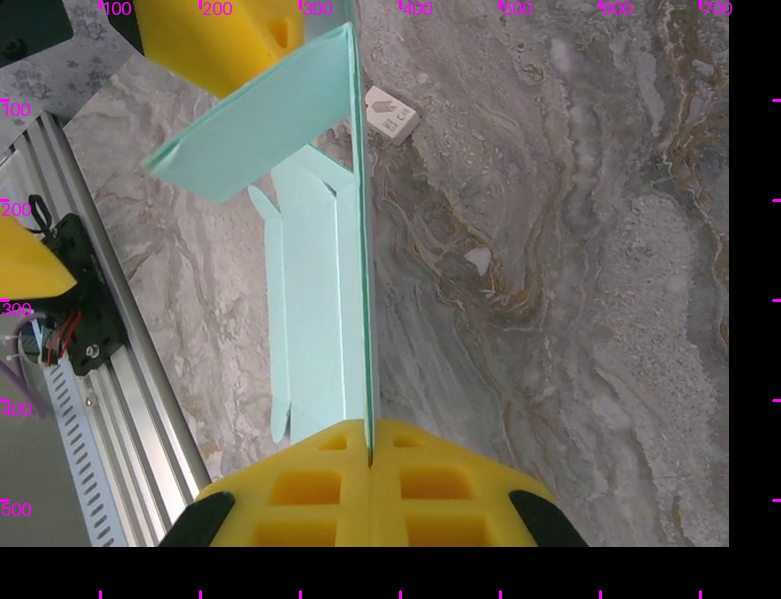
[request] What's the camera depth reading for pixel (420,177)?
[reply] It's about 0.375 metres away.
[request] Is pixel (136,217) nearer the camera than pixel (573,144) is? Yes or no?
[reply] no
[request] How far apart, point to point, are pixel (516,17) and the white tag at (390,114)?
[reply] Roughly 0.136 metres in a straight line.
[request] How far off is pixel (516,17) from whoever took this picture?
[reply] 0.378 metres from the camera.
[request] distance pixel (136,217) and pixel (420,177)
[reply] Straight line: 0.333 metres.
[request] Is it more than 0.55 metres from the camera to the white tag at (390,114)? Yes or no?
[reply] no
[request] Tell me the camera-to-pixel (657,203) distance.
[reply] Estimated at 0.300 metres.
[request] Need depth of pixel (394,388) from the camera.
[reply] Estimated at 0.338 metres.
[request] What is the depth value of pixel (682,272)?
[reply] Pixel (682,272) sits about 0.285 metres away.
